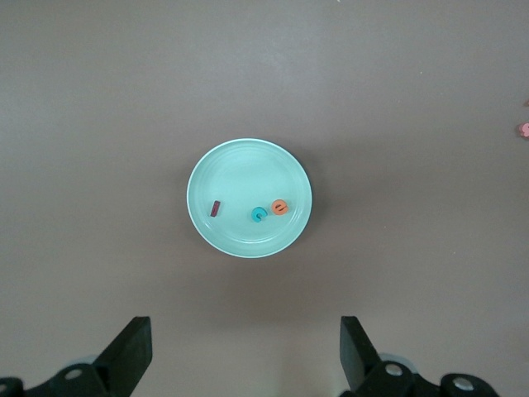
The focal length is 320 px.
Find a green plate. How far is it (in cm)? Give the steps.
Location: (245, 174)
Opposite edges: (187, 198), (311, 198)
Apparent size = 311 - 187 = 124 px
Actual size ≈ 19.6 cm
Depth = focal length * actual size / apparent size = 320 * 19.6 / 124 = 50.6 cm
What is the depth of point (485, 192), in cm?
51.8
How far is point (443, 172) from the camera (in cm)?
50.9
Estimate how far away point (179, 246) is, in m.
0.557
